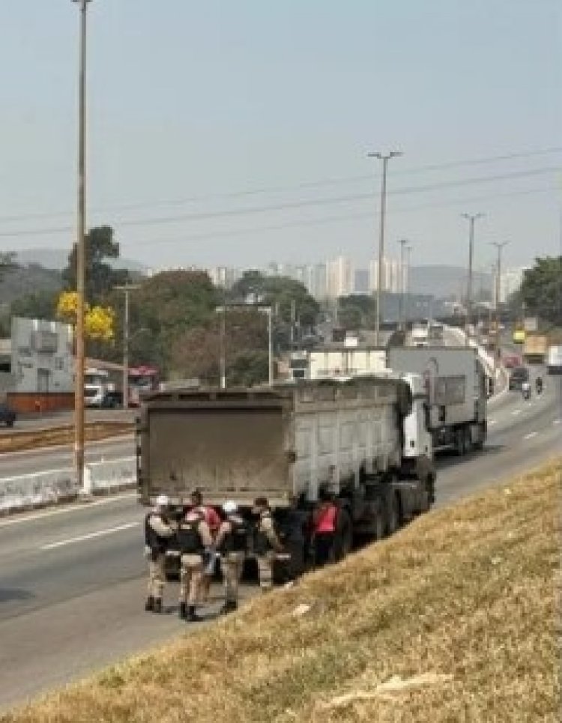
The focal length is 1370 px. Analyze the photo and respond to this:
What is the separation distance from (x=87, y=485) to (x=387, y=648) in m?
26.3

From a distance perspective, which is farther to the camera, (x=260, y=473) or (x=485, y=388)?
(x=485, y=388)

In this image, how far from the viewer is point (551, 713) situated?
7.11m

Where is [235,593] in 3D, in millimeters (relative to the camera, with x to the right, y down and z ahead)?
(-591, 3028, 17828)

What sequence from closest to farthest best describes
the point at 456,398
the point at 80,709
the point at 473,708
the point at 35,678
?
the point at 473,708
the point at 80,709
the point at 35,678
the point at 456,398

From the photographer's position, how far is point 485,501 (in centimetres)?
2464

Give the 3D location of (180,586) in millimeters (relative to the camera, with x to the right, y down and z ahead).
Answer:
(-1483, 3307, 20125)

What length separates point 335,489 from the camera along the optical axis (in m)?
22.0

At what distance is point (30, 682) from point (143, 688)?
2.41 m

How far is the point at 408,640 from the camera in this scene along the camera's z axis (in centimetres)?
1024

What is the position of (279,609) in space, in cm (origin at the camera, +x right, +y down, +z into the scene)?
(-2, 277, 1530)

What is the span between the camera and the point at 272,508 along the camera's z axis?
65.1ft

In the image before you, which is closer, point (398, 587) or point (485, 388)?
point (398, 587)

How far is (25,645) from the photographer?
16.0m

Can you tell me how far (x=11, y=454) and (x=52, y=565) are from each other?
31.8 m

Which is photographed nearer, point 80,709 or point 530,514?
point 80,709

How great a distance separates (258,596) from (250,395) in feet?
9.98

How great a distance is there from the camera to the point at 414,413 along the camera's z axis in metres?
29.5

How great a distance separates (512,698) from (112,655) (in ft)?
27.6

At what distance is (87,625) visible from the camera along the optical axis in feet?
57.0

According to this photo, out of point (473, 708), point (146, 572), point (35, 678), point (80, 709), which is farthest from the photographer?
point (146, 572)

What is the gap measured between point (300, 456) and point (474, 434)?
95.3 feet

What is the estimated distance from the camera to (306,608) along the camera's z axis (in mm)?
14828
